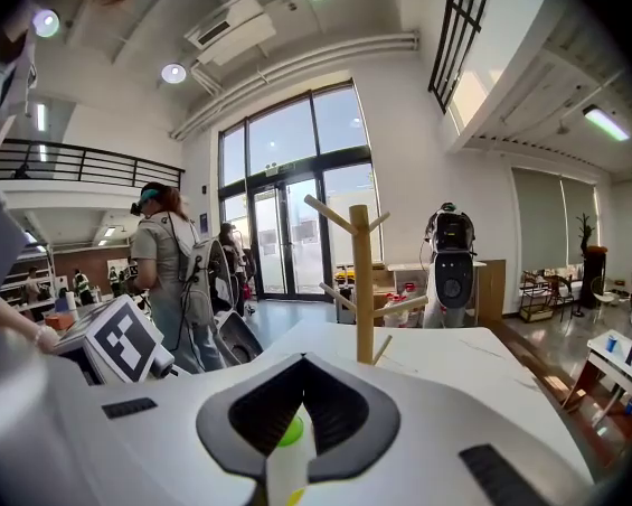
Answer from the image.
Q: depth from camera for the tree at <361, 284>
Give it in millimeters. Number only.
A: 186
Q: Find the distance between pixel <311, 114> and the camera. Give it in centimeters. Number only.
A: 294.4
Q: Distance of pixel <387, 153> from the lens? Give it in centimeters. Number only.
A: 242.0
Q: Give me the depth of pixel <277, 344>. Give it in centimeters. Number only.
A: 49.2
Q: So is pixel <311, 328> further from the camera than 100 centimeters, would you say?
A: no
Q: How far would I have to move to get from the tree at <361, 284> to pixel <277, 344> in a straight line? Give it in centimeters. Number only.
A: 43.7
